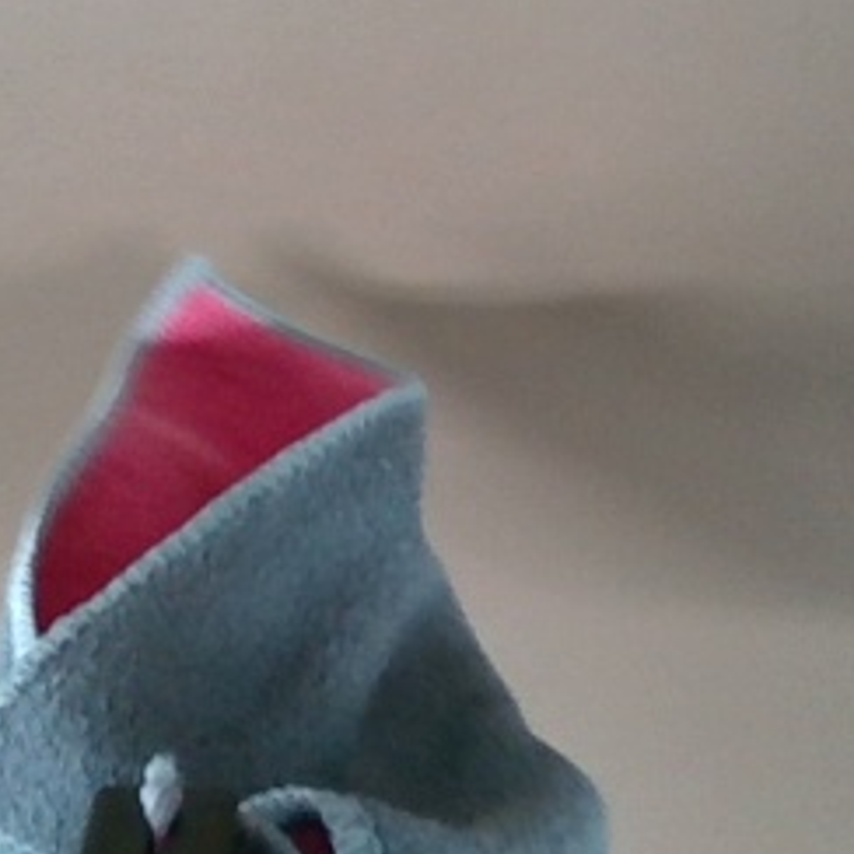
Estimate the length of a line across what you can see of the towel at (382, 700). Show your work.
Real size ≈ 9.1 cm
Edge pixels: (17, 543), (596, 792)
Size in pixels = √((596 - 17)² + (792 - 543)²) = 630 px
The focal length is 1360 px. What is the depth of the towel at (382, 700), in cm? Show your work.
Depth = focal length × real size / size in pixels = 1360 × 9.1 / 630 = 19.6 cm
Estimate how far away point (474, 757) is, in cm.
19.5
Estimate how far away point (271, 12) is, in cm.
33.5
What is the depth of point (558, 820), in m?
0.19
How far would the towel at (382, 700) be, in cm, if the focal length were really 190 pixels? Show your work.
Depth = focal length × real size / size in pixels = 190 × 9.1 / 630 = 2.7 cm
